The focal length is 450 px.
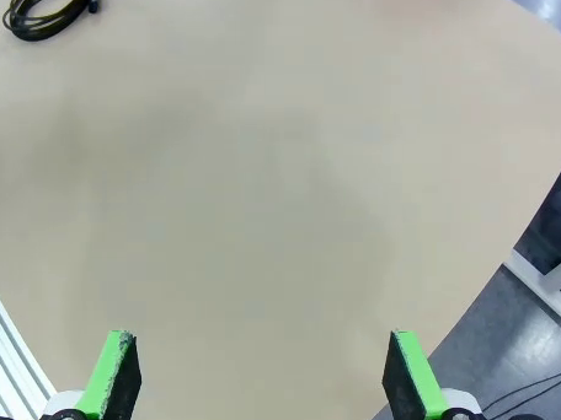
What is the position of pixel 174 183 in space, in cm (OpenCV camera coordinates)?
(-8.6, -2.2, 35.2)

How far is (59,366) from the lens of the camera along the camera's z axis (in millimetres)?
292

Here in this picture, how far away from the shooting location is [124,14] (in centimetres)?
46.2

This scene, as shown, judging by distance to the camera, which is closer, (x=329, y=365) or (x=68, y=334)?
(x=329, y=365)

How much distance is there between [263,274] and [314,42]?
9.22 inches

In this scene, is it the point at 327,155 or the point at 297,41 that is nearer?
the point at 327,155

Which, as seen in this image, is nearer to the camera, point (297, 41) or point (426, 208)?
point (426, 208)

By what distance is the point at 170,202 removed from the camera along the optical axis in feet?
1.131

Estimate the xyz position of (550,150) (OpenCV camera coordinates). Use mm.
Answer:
(239, -55, 340)

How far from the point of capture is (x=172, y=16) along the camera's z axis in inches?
17.65

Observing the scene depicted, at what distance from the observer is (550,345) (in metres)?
1.061

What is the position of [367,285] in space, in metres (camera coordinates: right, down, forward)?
(0.061, 0.052, 0.303)

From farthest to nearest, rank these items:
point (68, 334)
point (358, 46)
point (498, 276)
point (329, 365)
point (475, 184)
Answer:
point (498, 276) > point (358, 46) > point (475, 184) > point (68, 334) > point (329, 365)

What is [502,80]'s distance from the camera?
37.6cm

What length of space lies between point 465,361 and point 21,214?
3.636 ft

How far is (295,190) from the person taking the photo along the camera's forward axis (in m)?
0.340

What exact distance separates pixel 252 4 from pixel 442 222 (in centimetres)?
30.2

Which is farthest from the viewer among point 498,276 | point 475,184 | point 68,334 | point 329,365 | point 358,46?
point 498,276

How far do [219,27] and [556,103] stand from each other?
0.345 meters

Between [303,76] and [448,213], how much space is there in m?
0.176

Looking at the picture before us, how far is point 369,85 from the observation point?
0.381m

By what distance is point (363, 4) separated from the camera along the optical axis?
431 millimetres

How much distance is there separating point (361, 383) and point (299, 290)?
7.8cm
